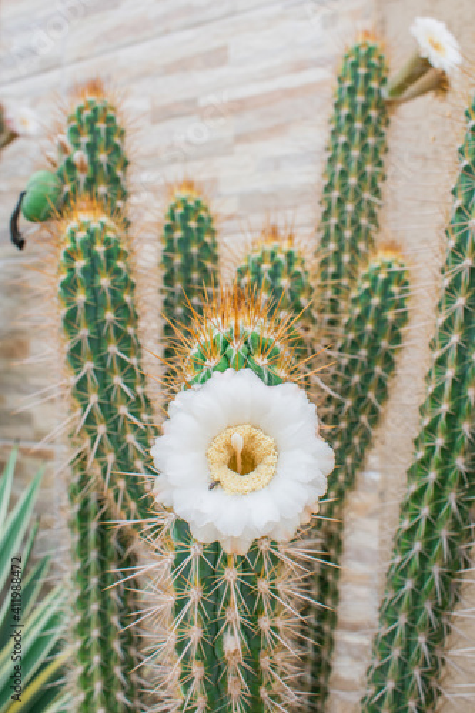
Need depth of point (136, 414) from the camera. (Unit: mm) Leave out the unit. 743
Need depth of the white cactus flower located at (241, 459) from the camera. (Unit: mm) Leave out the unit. 556
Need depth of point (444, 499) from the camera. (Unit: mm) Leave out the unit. 690
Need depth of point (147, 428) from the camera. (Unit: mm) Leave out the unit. 751
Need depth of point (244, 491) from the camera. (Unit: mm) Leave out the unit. 535
